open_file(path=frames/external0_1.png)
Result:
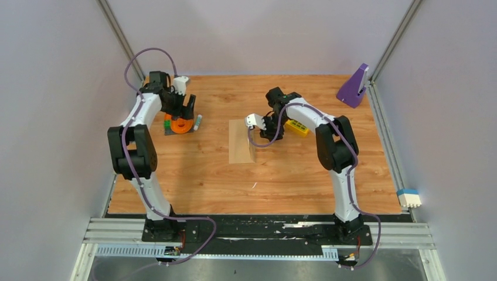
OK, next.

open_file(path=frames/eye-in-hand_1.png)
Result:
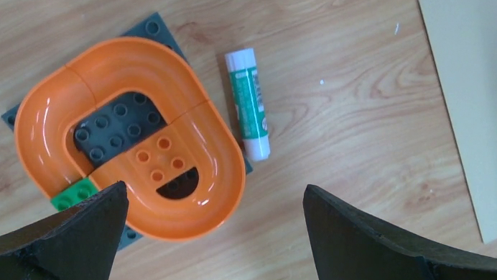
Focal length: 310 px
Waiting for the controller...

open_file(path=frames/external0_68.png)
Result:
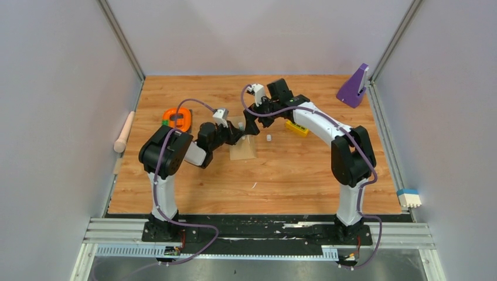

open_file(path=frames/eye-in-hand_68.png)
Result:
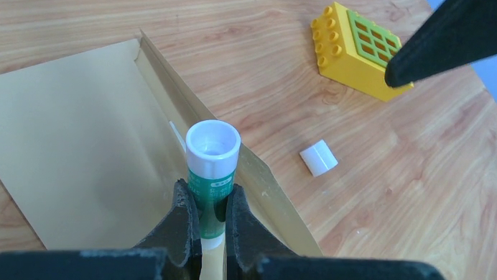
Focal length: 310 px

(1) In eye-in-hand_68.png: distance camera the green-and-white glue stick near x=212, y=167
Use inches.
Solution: 4.3
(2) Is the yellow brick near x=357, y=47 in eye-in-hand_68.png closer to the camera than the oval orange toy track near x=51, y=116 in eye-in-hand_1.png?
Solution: no
